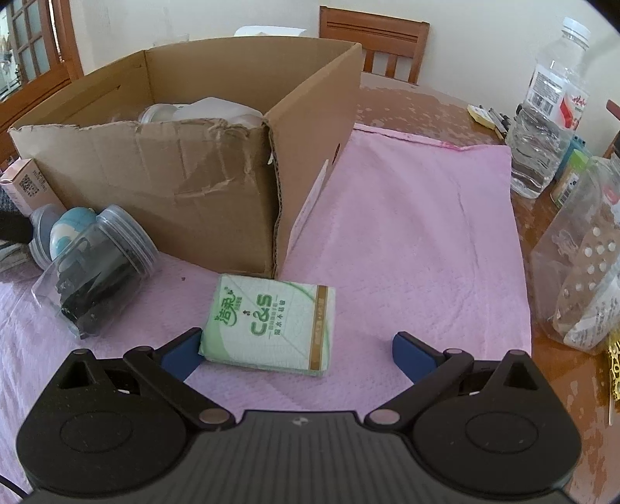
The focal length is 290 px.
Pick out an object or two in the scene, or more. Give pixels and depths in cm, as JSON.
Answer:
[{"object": "dark-filled jar", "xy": [97, 271], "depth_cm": 13.3}, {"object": "tissue pack", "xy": [272, 326], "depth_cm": 13.2}]

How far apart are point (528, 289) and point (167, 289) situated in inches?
10.26

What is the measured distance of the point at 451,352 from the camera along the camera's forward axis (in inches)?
3.50

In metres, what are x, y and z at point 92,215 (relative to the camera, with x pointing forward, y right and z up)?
(0.162, -0.146, 0.035)

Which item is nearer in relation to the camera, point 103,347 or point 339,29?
point 103,347

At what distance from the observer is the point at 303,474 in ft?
0.131

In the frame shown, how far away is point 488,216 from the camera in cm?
21.7

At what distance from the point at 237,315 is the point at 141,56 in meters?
0.371

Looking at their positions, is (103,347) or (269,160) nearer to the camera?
(269,160)

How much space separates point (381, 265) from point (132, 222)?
156 millimetres

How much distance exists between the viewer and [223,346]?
0.424ft

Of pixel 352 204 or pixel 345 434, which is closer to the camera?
pixel 345 434

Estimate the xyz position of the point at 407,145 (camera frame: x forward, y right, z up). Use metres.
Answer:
(0.280, 0.117, 0.131)

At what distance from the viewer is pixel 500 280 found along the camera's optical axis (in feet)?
0.575

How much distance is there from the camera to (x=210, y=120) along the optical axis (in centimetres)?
8.9

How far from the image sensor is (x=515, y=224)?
21.5 cm

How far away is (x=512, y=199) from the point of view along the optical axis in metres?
0.241

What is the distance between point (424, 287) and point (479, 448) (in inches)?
5.52
